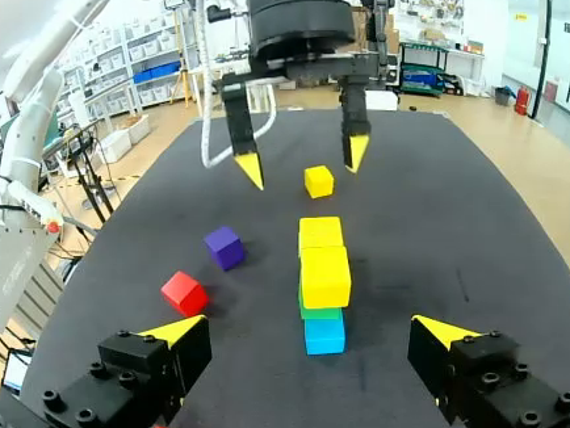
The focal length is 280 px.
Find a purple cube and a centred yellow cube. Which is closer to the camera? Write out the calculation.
Purple cube: at (222, 242), depth ≈ 27.7 cm
Centred yellow cube: at (325, 275), depth ≈ 16.9 cm
Compare the depths: 16.9 < 27.7
Answer: centred yellow cube
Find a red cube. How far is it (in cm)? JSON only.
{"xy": [184, 292], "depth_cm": 22.9}
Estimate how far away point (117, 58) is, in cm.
299.7
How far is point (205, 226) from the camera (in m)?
0.342
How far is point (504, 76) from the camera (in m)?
3.426
